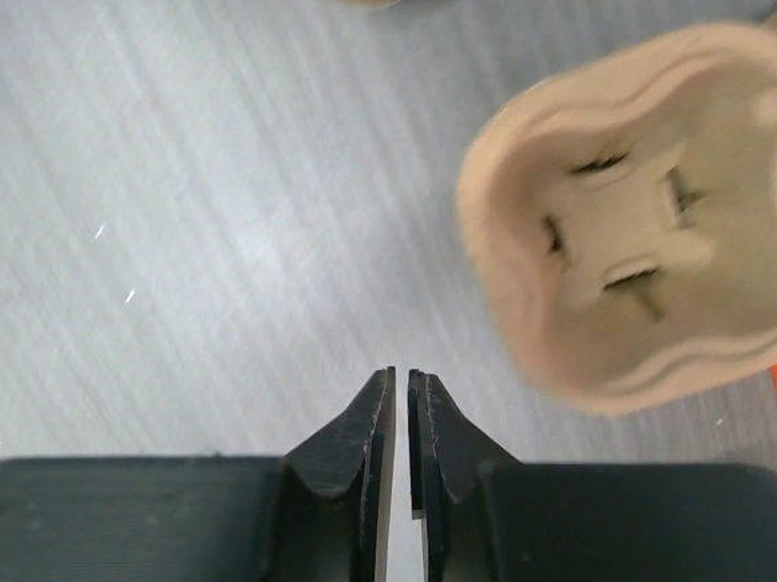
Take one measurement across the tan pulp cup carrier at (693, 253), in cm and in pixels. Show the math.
True size ≈ 10.4 cm
Opposite edges: (630, 49), (732, 379)
Apparent size = √((732 − 630)² + (379 − 49)²) = 345 px
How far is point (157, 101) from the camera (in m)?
0.243
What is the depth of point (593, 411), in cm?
17.3
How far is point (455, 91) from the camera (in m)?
0.237
